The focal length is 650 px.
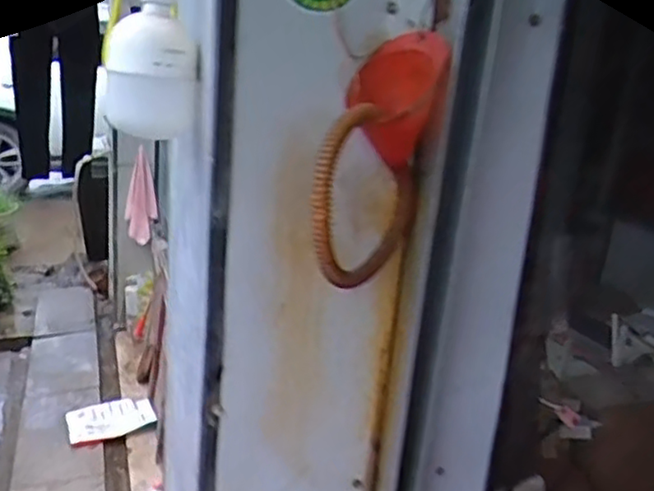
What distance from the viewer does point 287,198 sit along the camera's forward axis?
683 millimetres

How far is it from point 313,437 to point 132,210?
224.8cm

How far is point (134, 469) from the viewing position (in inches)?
81.34

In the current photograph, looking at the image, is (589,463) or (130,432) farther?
(130,432)

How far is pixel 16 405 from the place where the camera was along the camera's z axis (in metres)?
2.368

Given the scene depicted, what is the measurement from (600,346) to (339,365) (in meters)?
0.924

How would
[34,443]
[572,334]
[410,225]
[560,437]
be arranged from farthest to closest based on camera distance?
[34,443] > [572,334] > [560,437] > [410,225]

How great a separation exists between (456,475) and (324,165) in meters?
0.515

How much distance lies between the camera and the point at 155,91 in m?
0.714

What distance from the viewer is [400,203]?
0.730m

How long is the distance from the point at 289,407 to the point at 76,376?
204.3 centimetres

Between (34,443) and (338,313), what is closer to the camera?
(338,313)

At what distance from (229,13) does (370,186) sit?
0.237 metres

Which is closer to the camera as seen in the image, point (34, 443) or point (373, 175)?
point (373, 175)

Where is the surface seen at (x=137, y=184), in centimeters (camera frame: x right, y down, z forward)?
(-80.7, -25.8, 276.6)

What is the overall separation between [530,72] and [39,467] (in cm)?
196.3

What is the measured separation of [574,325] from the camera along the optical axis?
158.7 centimetres

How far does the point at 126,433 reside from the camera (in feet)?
7.254

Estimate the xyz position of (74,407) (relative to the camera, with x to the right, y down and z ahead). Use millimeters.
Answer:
(-925, 592, 2374)

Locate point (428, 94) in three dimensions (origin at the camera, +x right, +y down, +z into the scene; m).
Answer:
(0.102, -0.152, 0.652)

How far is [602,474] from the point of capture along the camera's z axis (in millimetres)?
1272

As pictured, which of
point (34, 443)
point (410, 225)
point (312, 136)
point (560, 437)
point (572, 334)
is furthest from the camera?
point (34, 443)

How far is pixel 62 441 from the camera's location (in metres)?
2.184
